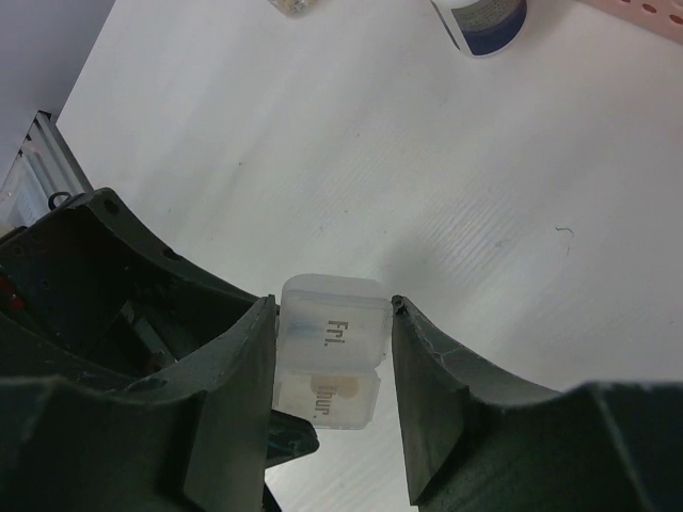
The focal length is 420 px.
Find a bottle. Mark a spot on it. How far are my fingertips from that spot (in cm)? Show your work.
Where the fingertips would meet: pixel (336, 304), depth ~ 14.9 cm
Bottle: pixel (482, 27), depth ~ 25.2 cm
Ahead = object depth - fingertip depth = 25.2 - 14.9 = 10.3 cm
Right of the fingertips ~ 8.8 cm
Down from the fingertips ~ -15.8 cm
Total distance = sqrt(ahead**2 + right**2 + down**2) = sqrt(10.3**2 + 8.8**2 + (-15.8)**2) = 20.8 cm
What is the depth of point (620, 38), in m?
0.24
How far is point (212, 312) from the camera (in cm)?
18.5
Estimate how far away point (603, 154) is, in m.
0.24
